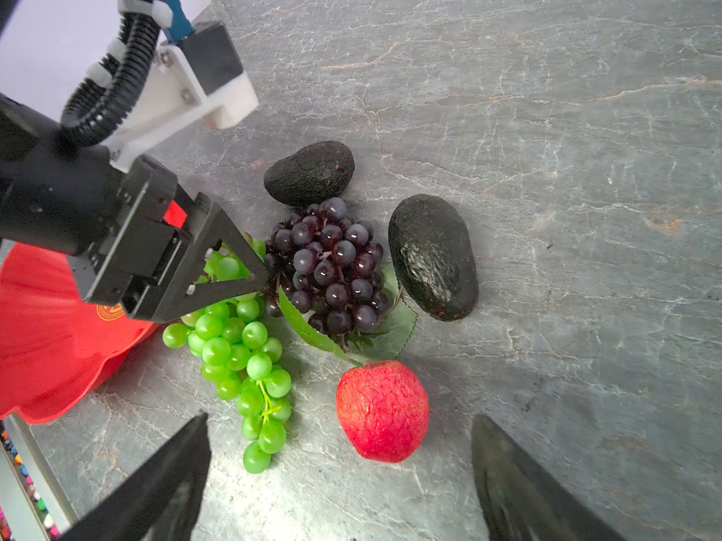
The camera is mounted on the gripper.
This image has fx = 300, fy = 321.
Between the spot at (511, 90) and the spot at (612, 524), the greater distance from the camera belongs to the spot at (511, 90).
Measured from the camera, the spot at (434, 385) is two hundred twenty-two millimetres away.
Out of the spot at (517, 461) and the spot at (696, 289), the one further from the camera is the spot at (696, 289).
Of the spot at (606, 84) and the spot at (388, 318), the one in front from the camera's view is the spot at (388, 318).
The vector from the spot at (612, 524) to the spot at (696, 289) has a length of one hundred forty-eight millimetres.
